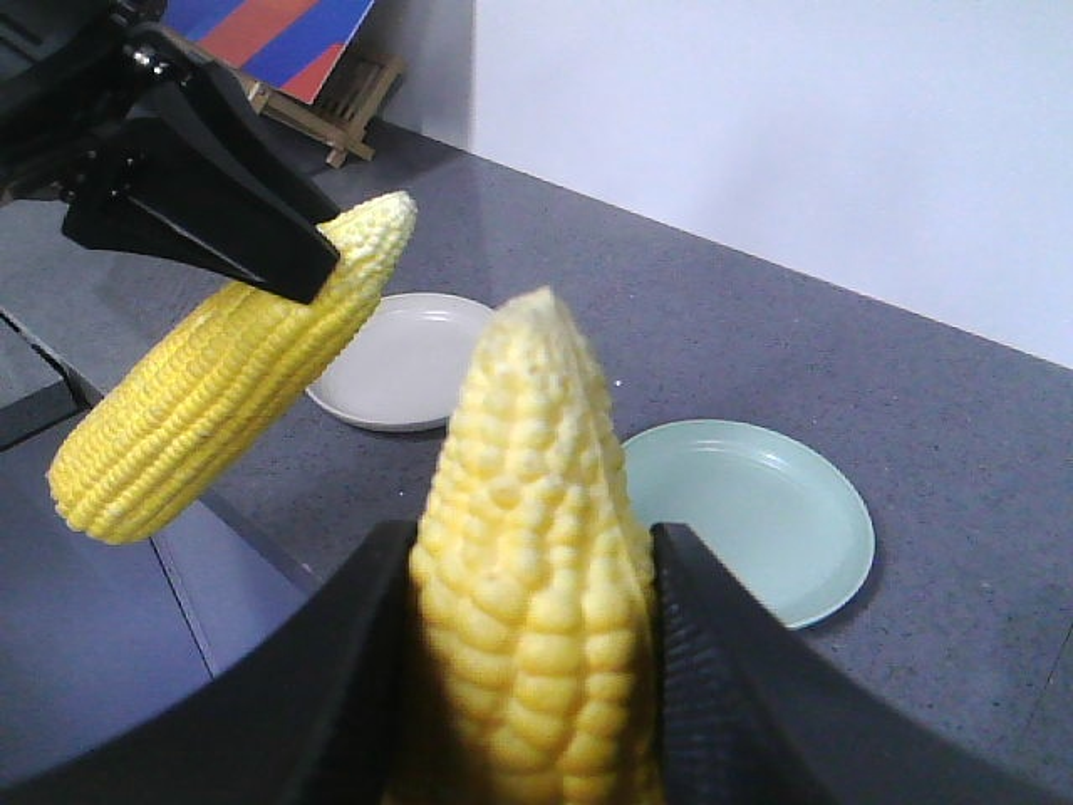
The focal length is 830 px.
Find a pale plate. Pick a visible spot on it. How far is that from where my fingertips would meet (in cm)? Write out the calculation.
Where the fingertips would meet: at (539, 584), depth ~ 12.0 cm
Pale plate: at (765, 502), depth ~ 65.7 cm
Ahead = object depth - fingertip depth = 65.7 - 12.0 = 53.7 cm
Right of the fingertips ~ 17.7 cm
Down from the fingertips ~ 6.9 cm
Total distance = sqrt(ahead**2 + right**2 + down**2) = sqrt(53.7**2 + 17.7**2 + 6.9**2) = 57.0 cm
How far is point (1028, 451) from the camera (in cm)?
71.3
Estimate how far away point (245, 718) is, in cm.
7.0
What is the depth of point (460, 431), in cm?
11.0
